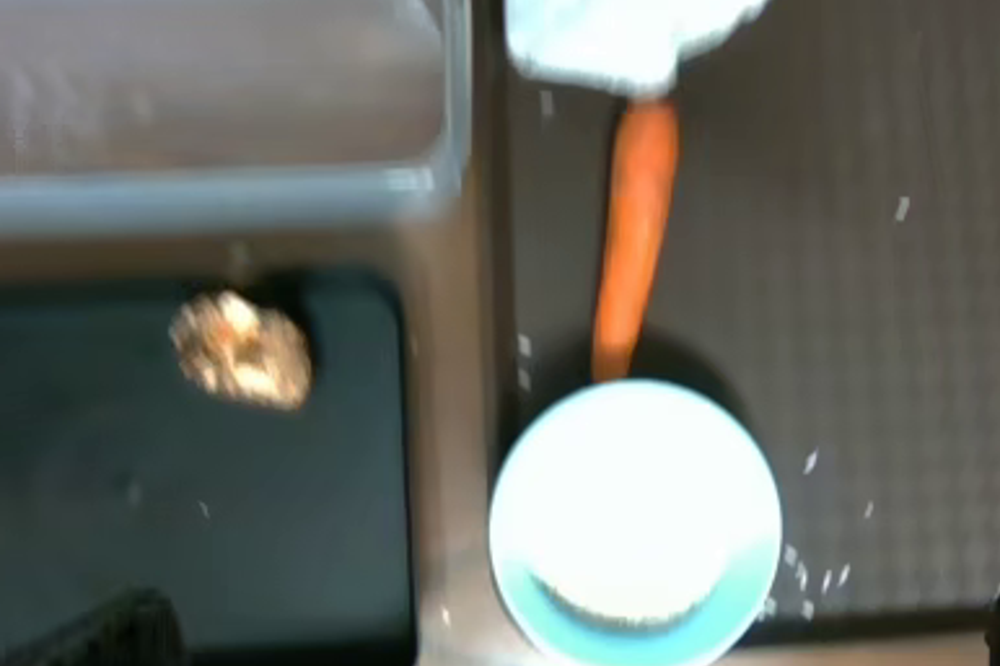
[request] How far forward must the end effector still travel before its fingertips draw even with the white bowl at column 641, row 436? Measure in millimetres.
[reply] Approx. 236 millimetres.
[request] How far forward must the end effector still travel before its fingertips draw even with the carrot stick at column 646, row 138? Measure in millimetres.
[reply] Approx. 310 millimetres.
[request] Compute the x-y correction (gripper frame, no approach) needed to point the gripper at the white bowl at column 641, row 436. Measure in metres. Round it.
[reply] Move 0.02 metres right and 0.13 metres down.
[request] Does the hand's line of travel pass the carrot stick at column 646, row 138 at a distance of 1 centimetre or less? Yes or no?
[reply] no
